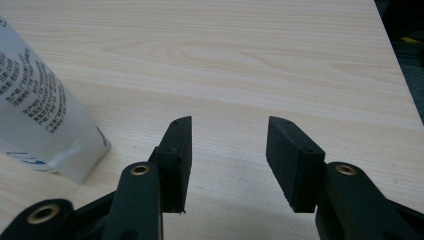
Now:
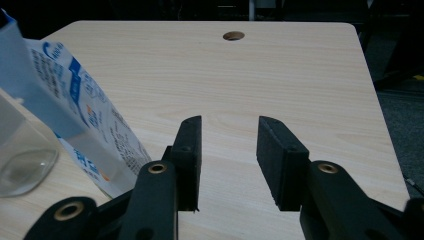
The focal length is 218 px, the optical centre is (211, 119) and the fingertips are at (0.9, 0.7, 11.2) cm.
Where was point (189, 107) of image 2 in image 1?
[146, 39]
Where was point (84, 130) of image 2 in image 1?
out of view
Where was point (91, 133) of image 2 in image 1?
out of view
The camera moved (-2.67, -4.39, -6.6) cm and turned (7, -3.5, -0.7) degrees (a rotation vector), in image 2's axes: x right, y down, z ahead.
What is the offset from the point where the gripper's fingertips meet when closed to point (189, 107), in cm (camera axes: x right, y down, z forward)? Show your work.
In image 1: (146, 39)
Lens distortion: small
Corrected for the turn = (146, 39) rotated by (-7, 3.5, 0.7) degrees = (163, 68)
Parallax in y = 68 - 107 = -39 px
Pixels from centre = 68 - 119 = -51 px
Depth = (focal length × move down - pixels from centre × move ahead) / parallax = (218 × (-4.39) - (-51) × (-6.6)) / (-39) = (-957.02 - 336.6) / (-39) = -1293.62 / (-39) = 33.2 cm
Right of the camera = (x - centre x) × depth / focal length = (189 - 211) × 33.2 / 218 = -3.4 cm
Down from the camera = (y - centre y) × depth / focal length = (107 - 119) × 33.2 / 218 = -1.8 cm
From the fingertips = (right, down, depth) - fingertips = (-3.4, -1.8, 33.2) - (0.9, 0.7, 11.2) = (-4.3, -2.5, 22.0) cm
Between the fingers? no
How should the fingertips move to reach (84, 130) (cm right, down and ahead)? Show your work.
In image 1: out of view, so can't triangulate
Depth by eye ≈ 12.3 cm
Right of the camera = (x - centre x) × depth / focal length = (84 - 211) × 12.3 / 218 = -7.2 cm
Down from the camera = (y - centre y) × depth / focal length = (130 - 119) × 12.3 / 218 = 0.6 cm
From the fingertips = (right, down, depth) - fingertips = (-7.2, 0.6, 12.3) - (0.9, 0.7, 11.2) = (-8.1, -0.1, 1.1) cm
Between the fingers? no
